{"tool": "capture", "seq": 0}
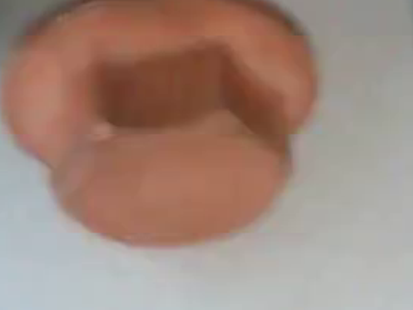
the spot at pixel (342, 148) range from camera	5 inches.
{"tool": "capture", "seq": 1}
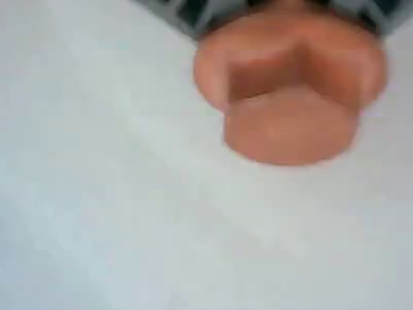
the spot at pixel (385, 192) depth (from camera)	6 inches.
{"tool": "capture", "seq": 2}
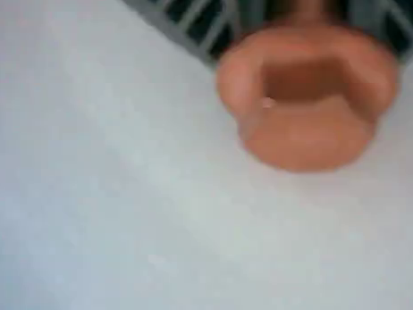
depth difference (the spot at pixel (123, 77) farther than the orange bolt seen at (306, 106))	2 inches.
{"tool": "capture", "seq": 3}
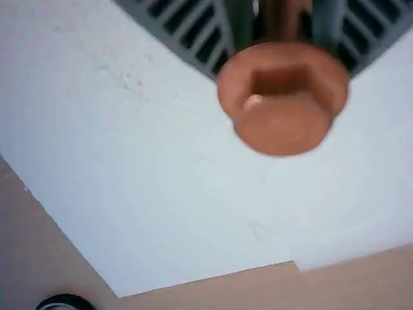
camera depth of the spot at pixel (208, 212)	10 inches.
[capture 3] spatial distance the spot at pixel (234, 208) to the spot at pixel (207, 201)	1 inch.
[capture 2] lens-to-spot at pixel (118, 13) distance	4 inches.
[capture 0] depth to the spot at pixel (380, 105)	5 inches.
